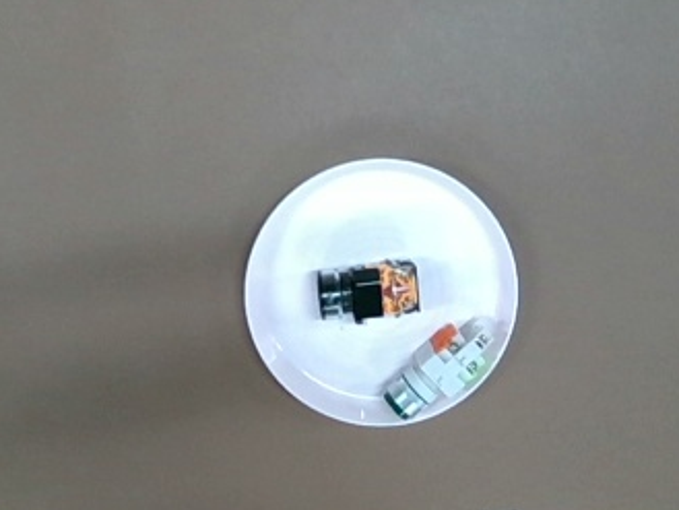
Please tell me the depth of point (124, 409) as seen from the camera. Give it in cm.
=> approximately 57.9 cm
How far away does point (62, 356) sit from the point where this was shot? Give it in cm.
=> approximately 57.3 cm
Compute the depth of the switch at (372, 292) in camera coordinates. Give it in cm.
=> approximately 54.1 cm
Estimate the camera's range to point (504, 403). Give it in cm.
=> approximately 58.3 cm
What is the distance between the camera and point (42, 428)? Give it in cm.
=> approximately 58.1 cm
